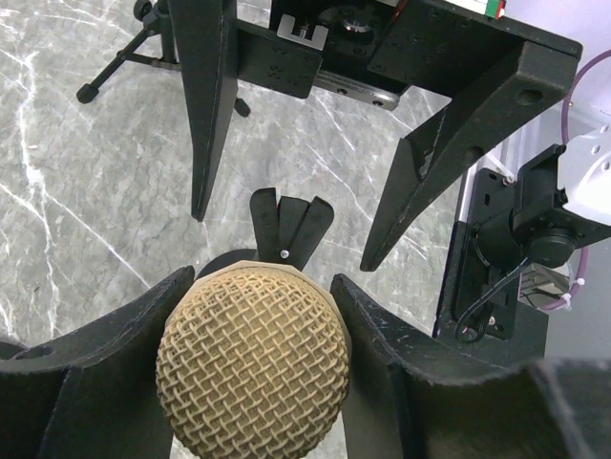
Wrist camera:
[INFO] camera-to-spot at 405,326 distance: 97 mm
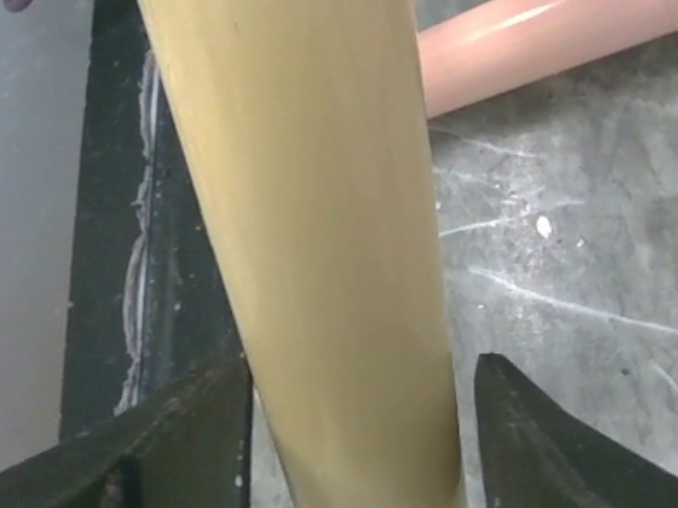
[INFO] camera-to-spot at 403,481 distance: 128 mm
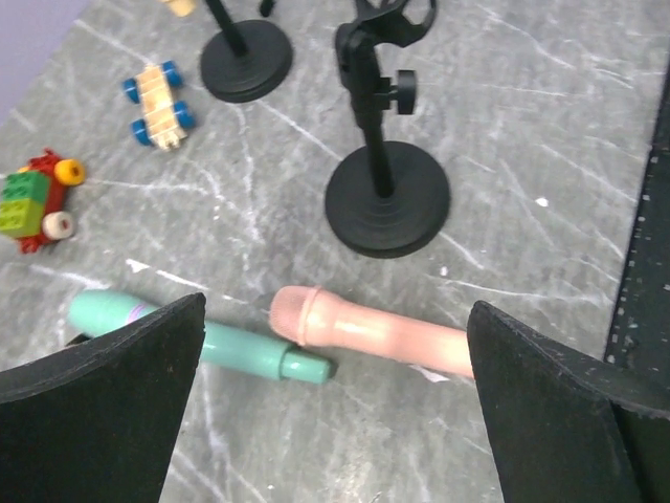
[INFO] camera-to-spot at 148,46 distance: 570 mm
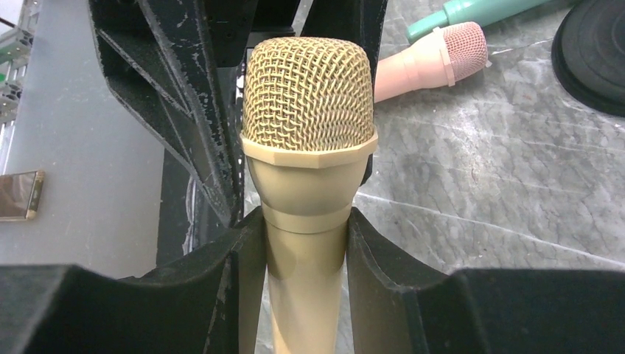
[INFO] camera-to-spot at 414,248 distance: 269 mm
